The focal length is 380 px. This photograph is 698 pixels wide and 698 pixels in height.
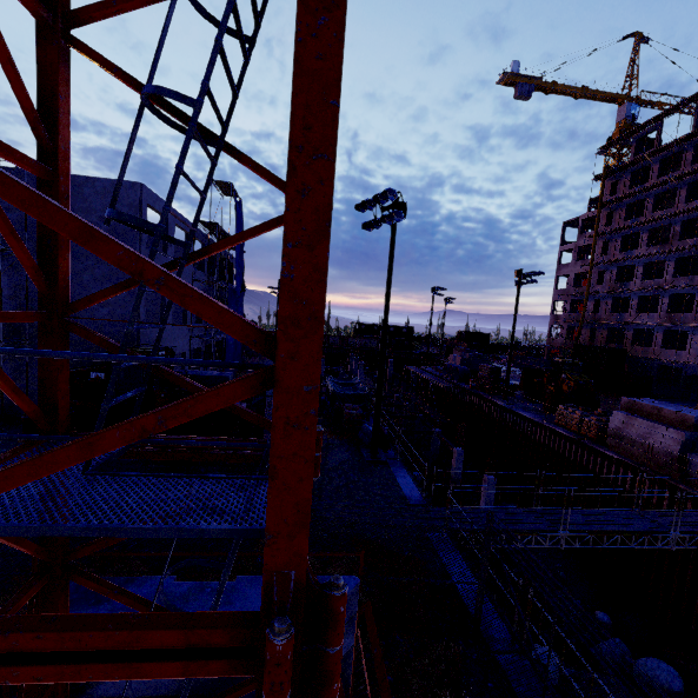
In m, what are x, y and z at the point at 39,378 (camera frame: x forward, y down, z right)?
(3.50, 0.28, -2.89)

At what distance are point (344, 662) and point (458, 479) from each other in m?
25.7

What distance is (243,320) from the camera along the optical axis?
4.76 ft

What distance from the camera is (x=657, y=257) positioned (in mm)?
42712

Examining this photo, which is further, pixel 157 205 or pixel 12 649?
pixel 157 205

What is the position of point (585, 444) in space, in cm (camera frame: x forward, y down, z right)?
(2208, 563, 1388)

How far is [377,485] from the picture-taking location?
1423cm

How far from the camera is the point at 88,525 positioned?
7.22ft

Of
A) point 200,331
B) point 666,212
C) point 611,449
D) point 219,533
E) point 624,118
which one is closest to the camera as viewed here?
point 219,533

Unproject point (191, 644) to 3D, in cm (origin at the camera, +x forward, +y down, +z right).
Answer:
(154, 123, -66)

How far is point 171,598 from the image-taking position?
4981mm

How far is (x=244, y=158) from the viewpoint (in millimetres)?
3577

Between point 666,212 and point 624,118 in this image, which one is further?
point 624,118

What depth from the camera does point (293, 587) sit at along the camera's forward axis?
1.52 metres

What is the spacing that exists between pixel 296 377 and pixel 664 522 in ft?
56.4

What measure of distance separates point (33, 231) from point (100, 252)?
71.6 feet

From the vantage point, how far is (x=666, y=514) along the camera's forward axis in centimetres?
1360

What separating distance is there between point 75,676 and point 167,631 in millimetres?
398

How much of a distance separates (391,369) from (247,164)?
50.5 metres

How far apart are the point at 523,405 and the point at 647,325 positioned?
25843 mm

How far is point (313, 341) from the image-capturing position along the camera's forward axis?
1.44m

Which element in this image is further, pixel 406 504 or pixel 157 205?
pixel 157 205

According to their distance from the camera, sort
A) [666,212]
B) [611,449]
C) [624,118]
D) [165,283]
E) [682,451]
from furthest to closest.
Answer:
[624,118]
[666,212]
[611,449]
[682,451]
[165,283]
